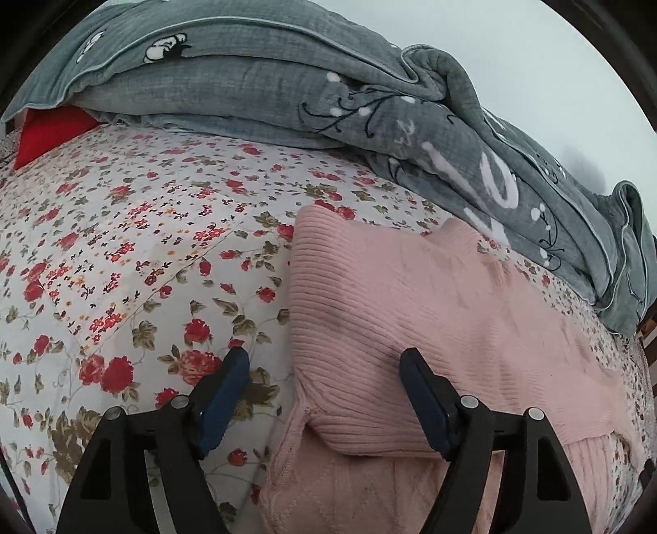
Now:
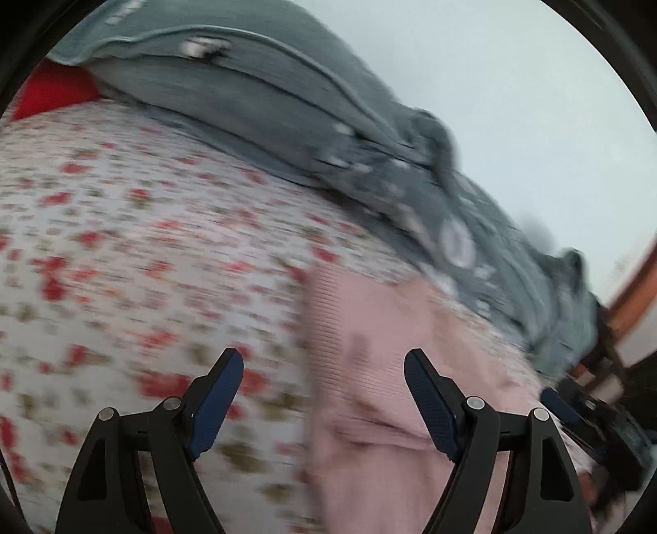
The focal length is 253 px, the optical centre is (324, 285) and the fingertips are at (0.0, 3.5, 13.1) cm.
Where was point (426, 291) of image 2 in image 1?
[472, 240]
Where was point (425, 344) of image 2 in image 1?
[472, 304]
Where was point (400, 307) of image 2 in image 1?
[437, 259]
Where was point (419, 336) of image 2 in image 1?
[463, 293]
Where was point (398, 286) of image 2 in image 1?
[432, 235]
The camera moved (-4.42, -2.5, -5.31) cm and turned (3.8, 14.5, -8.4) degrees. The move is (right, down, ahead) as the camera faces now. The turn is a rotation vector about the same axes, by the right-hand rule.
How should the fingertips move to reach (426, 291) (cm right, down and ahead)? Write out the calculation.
Same point in image 1: (472, 240)
Lens distortion: too large to triangulate
Depth ≈ 31.9 cm
Right of the camera ≈ 13.7 cm
Down from the camera ≈ 0.9 cm
From the fingertips = (right, down, depth) − fingertips = (13.7, 0.9, 31.9) − (0.0, 3.5, 13.1) = (13.7, -2.6, 18.8) cm
Between the fingers? no
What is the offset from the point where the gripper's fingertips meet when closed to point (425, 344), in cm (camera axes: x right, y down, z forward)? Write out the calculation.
Same point in image 1: (472, 304)
Lens distortion: too large to triangulate
Depth ≈ 25.6 cm
Right of the camera ≈ 11.0 cm
Down from the camera ≈ 6.4 cm
From the fingertips = (right, down, depth) − fingertips = (11.0, 6.4, 25.6) − (0.0, 3.5, 13.1) = (11.0, 2.9, 12.5) cm
Between the fingers? no
